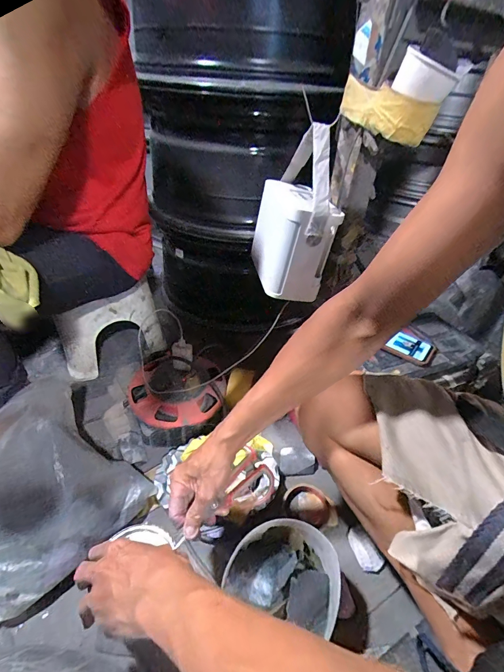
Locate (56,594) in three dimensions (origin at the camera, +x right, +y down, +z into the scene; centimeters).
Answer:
(-28.7, 37.8, 48.5)

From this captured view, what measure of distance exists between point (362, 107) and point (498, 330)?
51.4 cm

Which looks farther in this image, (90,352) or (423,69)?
(90,352)

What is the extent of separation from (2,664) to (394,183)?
1.33 metres

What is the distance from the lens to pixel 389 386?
0.47 meters

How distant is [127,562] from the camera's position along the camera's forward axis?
318 millimetres

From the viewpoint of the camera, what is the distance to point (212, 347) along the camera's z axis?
103.6 centimetres

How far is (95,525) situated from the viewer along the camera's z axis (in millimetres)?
505

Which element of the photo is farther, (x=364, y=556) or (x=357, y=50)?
(x=364, y=556)

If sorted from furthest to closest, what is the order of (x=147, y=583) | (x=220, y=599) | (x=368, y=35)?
(x=368, y=35)
(x=147, y=583)
(x=220, y=599)

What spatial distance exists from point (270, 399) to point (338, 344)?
4.26 inches

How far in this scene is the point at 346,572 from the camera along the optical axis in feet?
1.73

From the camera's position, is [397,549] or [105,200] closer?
[397,549]

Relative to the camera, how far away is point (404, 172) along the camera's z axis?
1081 millimetres

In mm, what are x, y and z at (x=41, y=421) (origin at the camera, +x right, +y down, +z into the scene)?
(-321, 130, 504)

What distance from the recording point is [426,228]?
0.934 ft

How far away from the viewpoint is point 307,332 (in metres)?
0.40

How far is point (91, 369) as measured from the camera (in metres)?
0.79

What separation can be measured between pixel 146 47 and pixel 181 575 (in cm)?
81.5

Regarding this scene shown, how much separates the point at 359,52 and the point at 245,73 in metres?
0.21

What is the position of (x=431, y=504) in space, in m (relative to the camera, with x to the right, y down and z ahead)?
(0.207, 0.194, 0.381)

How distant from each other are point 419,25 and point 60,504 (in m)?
0.82

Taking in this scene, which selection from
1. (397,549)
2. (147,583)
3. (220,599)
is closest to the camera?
(220,599)
